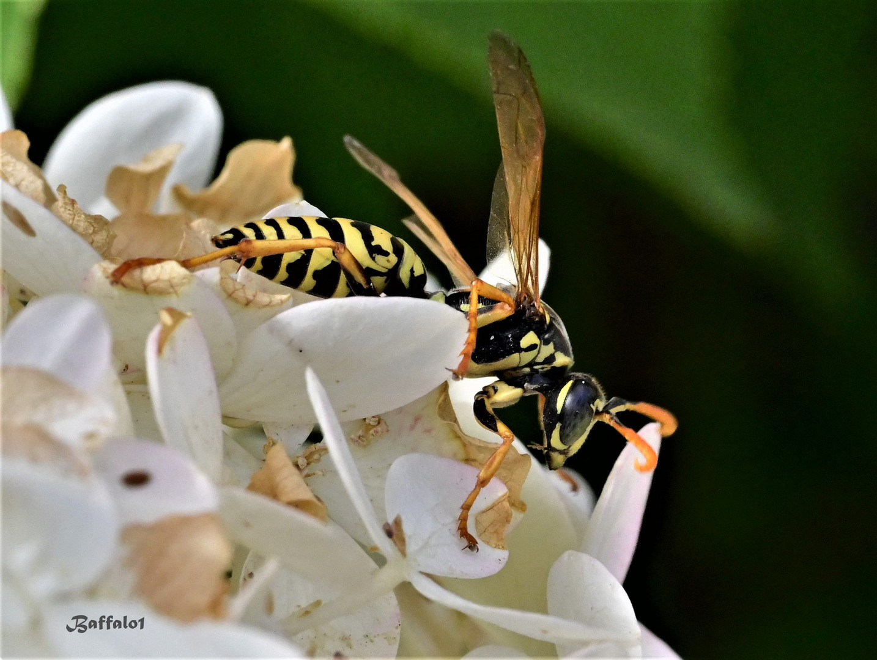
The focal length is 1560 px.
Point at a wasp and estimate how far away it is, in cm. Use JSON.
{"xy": [489, 308], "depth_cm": 8.6}
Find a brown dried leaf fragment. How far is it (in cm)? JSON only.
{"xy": [246, 184], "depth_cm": 9.0}
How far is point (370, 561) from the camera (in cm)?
6.9
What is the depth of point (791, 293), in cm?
11.1
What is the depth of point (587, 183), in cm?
12.0
